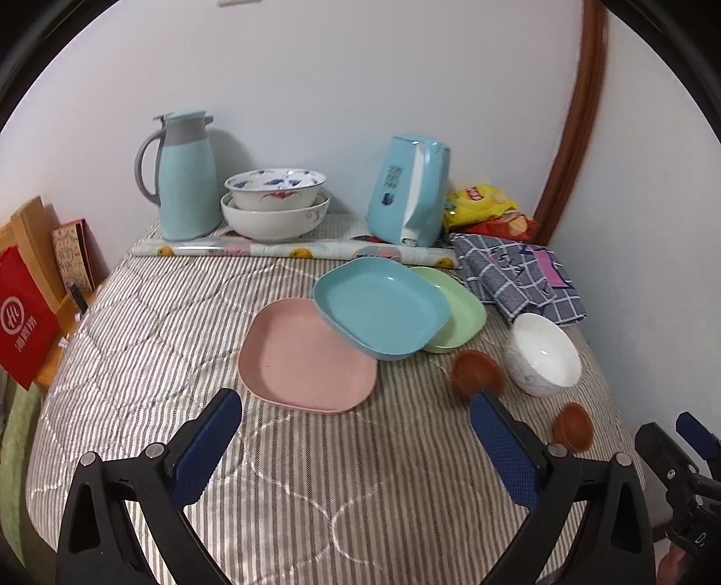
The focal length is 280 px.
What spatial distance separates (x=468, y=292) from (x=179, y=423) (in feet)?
1.36

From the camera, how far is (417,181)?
413 millimetres

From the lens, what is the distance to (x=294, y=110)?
450mm

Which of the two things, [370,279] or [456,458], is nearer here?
[456,458]

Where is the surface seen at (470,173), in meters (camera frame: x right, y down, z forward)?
(0.261, -0.286, 0.580)

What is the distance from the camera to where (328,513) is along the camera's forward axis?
0.18m

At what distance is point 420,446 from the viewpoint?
9.44 inches

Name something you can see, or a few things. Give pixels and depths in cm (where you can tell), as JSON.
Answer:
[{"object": "checked cloth", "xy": [519, 277]}, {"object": "blue kettle", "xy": [408, 193], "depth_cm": 44.2}, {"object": "pink plate", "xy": [307, 360], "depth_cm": 29.6}, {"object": "green plate", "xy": [460, 306], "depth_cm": 39.8}, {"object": "red bag", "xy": [23, 315]}, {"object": "blue jug", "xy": [185, 178], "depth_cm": 37.6}]

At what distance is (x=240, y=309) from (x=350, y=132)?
40.5cm

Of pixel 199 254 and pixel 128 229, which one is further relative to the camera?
pixel 128 229

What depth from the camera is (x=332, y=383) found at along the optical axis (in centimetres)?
27.8

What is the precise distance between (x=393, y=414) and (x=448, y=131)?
561 mm

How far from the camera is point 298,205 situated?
420 millimetres

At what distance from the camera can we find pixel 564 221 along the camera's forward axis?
23.07 inches

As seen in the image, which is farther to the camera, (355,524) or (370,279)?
(370,279)

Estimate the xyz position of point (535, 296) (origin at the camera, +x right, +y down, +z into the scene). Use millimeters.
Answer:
(311, 1, 425)

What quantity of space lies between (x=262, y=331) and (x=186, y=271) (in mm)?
199

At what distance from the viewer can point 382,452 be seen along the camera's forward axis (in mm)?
231
